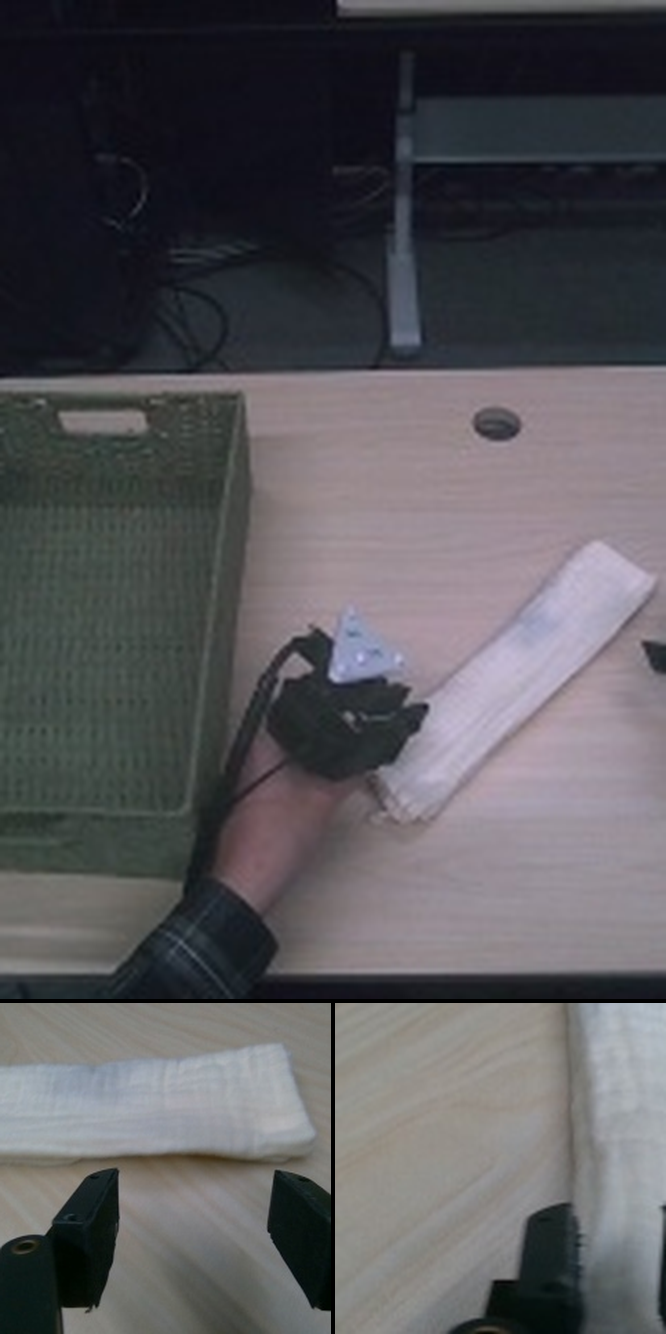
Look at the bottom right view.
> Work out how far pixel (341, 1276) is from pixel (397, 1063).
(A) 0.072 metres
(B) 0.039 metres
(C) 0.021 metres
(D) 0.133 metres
(A)
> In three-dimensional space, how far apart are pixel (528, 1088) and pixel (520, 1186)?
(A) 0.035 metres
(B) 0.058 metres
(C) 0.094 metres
(A)
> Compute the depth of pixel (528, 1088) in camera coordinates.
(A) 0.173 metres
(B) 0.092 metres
(A)
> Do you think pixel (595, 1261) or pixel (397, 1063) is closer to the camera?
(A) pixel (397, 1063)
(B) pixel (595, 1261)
(B)
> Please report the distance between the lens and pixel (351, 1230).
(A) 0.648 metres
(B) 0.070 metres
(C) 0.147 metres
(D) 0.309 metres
(C)
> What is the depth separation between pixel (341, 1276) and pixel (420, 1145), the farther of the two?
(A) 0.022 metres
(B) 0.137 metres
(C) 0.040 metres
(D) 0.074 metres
(A)
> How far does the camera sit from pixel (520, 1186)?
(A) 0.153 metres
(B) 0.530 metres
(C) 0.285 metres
(A)
